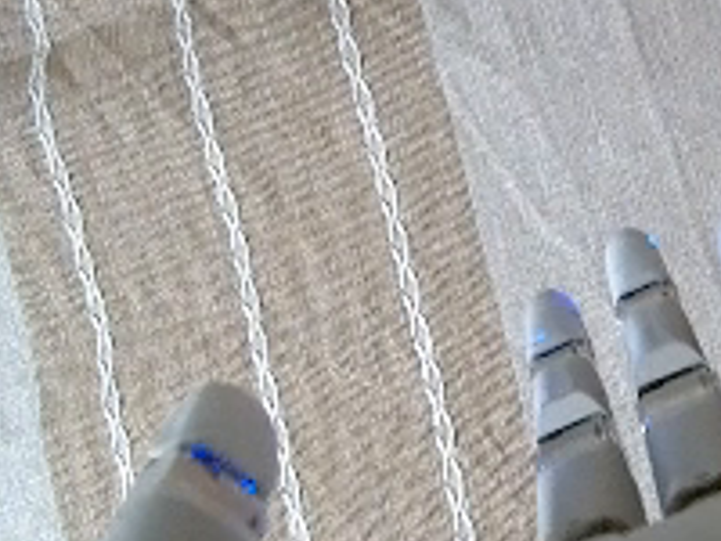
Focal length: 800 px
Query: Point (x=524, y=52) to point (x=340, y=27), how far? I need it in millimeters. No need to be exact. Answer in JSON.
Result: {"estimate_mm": 126}
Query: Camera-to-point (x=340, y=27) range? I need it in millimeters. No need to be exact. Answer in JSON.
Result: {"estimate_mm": 571}
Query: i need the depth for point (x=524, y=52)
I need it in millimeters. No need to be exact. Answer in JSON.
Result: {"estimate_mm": 524}
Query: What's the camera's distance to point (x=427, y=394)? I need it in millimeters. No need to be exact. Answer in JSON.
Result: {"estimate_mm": 527}
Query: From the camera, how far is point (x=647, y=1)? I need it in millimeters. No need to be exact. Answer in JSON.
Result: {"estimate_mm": 499}
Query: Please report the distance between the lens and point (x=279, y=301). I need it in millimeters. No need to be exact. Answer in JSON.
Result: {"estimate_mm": 568}
